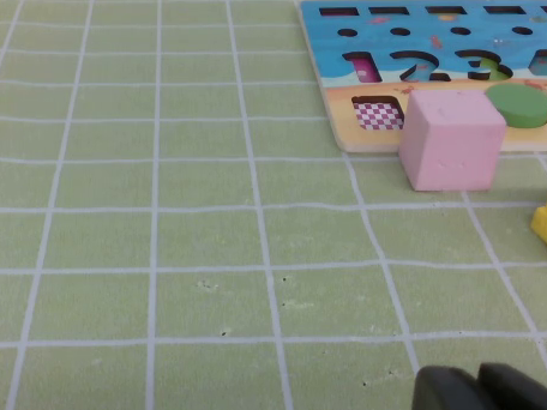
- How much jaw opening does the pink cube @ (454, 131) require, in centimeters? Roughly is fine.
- From the image, the width of the pink cube @ (454, 131) is estimated at 5 centimeters.
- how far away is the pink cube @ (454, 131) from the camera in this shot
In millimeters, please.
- Along the camera's viewing axis, the pink cube @ (454, 131) is 329 millimeters out.
